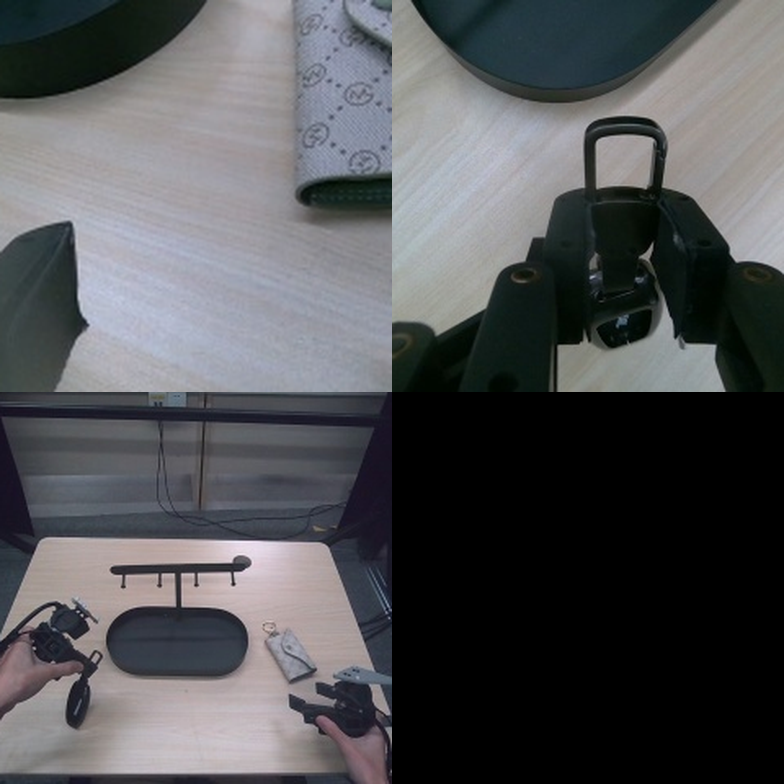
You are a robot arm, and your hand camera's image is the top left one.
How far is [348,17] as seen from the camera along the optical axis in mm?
166

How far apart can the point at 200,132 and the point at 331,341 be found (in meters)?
0.09

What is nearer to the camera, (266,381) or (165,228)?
(266,381)

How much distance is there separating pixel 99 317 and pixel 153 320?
0.058ft

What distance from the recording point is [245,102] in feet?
0.63

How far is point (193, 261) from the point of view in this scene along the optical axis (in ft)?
0.53

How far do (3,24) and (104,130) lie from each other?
99 mm

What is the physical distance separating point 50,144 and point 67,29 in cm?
4.4

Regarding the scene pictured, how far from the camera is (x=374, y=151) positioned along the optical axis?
0.15 meters

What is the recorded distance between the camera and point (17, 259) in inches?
3.26

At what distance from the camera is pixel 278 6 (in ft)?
0.72

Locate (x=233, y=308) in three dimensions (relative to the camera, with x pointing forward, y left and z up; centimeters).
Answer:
(15.0, -1.1, -3.3)

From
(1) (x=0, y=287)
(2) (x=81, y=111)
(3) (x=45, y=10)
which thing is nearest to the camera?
(1) (x=0, y=287)

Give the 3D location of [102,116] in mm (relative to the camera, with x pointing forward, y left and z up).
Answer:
(206, 38, 32)

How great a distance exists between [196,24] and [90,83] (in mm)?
52

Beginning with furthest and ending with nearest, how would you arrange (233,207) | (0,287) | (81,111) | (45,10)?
(45,10) → (81,111) → (233,207) → (0,287)

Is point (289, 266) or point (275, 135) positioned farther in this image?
point (275, 135)

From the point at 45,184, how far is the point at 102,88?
0.05 m

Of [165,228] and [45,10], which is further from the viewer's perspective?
[45,10]

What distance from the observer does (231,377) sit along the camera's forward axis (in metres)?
0.14

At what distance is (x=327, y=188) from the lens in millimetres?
155

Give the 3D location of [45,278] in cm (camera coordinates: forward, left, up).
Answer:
(8.0, 2.4, -1.3)

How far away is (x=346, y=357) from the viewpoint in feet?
0.44
